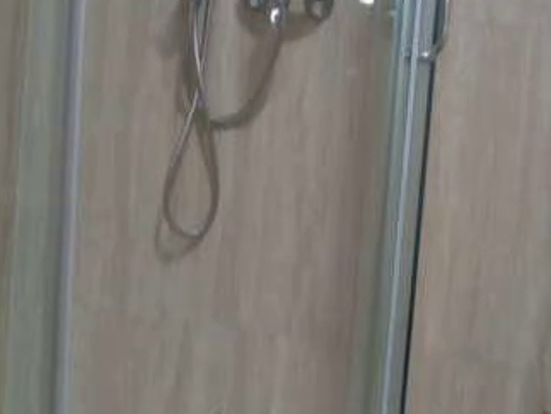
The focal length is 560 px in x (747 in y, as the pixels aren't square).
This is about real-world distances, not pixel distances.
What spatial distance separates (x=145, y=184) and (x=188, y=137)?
0.404 feet

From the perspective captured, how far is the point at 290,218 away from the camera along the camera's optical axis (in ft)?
4.127

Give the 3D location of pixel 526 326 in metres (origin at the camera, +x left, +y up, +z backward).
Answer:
(-0.579, -0.205, -1.225)

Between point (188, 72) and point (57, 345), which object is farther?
point (188, 72)

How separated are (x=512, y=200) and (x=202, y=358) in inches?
29.72

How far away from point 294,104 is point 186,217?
305mm

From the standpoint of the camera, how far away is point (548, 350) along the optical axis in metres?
1.221

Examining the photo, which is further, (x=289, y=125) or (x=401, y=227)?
(x=289, y=125)

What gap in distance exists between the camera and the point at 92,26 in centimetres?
126.3

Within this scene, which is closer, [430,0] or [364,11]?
[430,0]

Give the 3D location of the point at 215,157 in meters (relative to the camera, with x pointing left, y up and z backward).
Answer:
(0.128, 0.082, -1.269)

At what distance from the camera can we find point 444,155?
1.245m

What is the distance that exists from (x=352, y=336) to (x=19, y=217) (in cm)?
75.9

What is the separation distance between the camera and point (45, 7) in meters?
1.269

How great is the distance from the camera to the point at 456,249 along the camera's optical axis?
1240 millimetres

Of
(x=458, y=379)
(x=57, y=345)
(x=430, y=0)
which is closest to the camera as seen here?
(x=57, y=345)

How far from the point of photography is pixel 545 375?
121.9 centimetres

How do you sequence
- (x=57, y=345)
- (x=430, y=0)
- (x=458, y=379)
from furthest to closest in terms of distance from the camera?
1. (x=458, y=379)
2. (x=430, y=0)
3. (x=57, y=345)

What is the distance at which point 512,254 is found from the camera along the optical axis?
1233 millimetres

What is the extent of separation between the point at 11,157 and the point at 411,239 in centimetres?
88.2

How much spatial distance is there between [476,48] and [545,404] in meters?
0.635

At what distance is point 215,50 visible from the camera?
1.277 metres

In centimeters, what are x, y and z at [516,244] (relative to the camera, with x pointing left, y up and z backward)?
(-55.4, -6.3, -123.4)
